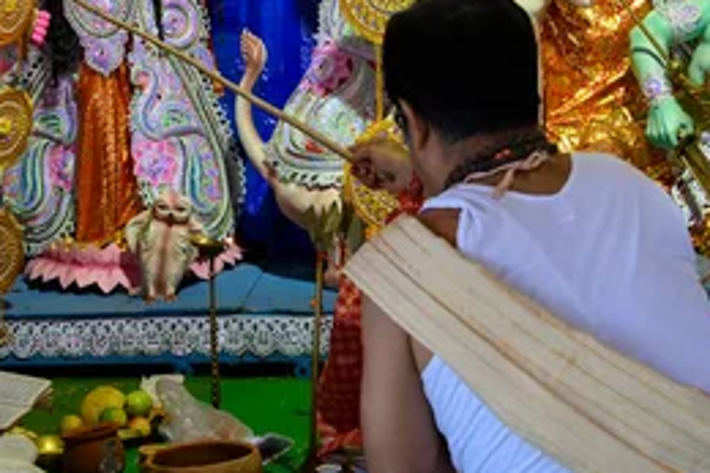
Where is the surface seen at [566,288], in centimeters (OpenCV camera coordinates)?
(28, 7, 158)

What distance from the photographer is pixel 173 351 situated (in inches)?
191

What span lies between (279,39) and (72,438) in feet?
10.7

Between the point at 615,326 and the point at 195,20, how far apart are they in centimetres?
417

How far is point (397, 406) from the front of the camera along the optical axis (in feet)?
5.41

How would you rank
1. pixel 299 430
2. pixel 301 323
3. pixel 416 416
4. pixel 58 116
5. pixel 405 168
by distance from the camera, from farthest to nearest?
pixel 58 116 → pixel 301 323 → pixel 299 430 → pixel 405 168 → pixel 416 416

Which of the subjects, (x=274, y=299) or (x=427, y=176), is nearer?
(x=427, y=176)

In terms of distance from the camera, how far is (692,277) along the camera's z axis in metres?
1.67

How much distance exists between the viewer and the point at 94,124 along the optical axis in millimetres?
5476

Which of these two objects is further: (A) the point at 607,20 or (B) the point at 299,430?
(A) the point at 607,20

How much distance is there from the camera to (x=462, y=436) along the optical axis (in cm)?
162

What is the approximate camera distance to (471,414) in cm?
160

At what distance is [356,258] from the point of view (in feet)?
5.27

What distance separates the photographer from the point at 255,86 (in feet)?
18.9

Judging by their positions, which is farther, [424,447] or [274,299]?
[274,299]

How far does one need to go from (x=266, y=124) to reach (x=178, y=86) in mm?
592

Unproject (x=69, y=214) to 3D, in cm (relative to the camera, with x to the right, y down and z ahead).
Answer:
(-136, -10, 551)

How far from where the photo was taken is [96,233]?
5.46m

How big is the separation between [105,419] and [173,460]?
0.70 m

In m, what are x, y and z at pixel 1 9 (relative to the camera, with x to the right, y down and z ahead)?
(-1.35, -0.86, 4.36)

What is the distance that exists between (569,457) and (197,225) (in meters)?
3.86

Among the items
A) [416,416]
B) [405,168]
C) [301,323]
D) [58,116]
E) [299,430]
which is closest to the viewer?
[416,416]

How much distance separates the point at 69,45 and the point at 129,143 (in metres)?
0.58
